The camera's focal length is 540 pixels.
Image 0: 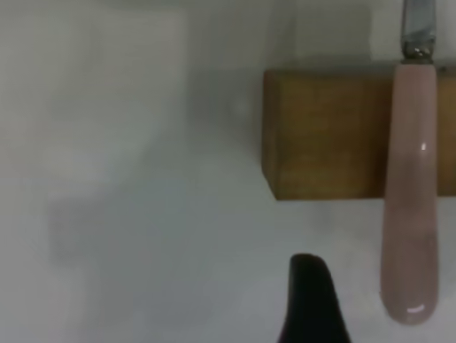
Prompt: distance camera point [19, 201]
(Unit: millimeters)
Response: Somewhere near 170 mm.

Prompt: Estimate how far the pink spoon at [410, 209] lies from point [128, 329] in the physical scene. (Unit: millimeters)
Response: Close to 106 mm.

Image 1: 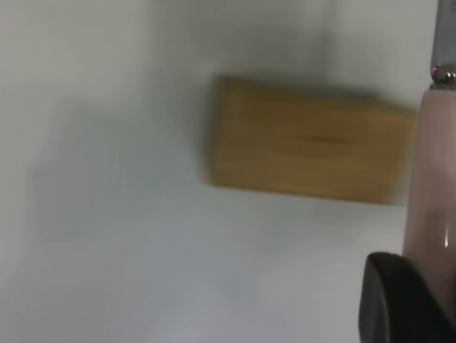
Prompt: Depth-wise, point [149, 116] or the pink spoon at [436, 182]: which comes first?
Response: The pink spoon at [436, 182] is in front.

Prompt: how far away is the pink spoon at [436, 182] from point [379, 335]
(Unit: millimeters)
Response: That's roughly 36 mm.

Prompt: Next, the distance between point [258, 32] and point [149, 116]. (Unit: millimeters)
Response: I get 46 mm.

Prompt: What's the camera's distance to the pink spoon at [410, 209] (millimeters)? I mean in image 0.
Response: That's 128 mm.

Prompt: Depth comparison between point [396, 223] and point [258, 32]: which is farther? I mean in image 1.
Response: Point [396, 223].

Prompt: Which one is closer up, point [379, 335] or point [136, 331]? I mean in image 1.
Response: Going with point [379, 335].

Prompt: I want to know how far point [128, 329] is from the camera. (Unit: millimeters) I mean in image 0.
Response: Roughly 185 mm from the viewpoint.

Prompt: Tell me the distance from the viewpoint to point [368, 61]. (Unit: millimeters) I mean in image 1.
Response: I'd say 187 mm.

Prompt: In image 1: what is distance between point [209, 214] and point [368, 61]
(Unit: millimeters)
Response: 78 mm

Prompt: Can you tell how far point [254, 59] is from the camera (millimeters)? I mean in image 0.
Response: I'd estimate 164 mm.

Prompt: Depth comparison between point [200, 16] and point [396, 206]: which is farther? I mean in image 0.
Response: It would be point [200, 16].

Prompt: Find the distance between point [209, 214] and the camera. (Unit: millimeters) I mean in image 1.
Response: 199 mm.

